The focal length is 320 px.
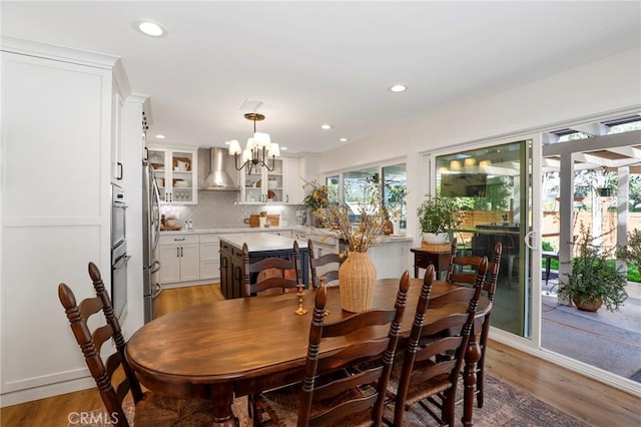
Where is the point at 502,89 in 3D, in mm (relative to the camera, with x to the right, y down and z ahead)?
(1735, -1181, 3045)

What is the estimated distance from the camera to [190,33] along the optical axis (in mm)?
2074

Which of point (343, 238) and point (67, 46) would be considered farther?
point (67, 46)

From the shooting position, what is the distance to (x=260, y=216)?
21.1ft

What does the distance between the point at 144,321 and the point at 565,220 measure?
5.18m

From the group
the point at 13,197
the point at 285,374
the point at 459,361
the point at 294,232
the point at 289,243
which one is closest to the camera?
the point at 285,374

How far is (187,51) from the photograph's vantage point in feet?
7.60

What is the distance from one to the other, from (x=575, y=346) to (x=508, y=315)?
608mm

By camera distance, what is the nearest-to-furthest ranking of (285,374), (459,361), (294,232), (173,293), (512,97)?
(285,374) → (459,361) → (512,97) → (173,293) → (294,232)

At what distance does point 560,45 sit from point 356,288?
2210 millimetres

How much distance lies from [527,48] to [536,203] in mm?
1402

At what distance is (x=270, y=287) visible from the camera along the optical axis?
2197 millimetres

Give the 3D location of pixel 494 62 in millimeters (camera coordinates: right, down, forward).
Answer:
(1352, -1173, 2482)

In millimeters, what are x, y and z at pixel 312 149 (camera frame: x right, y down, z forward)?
(-146, -1234, 6188)

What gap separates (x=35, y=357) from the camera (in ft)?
7.32

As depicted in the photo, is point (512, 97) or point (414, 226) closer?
point (512, 97)

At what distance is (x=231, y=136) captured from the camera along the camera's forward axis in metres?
5.02

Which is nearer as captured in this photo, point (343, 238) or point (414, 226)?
point (343, 238)

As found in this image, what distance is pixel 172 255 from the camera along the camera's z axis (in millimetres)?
5301

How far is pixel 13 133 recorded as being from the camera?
2158mm

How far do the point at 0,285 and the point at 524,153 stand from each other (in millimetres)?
4330

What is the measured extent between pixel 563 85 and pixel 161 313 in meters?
4.94

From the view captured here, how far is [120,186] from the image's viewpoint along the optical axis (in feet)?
9.73
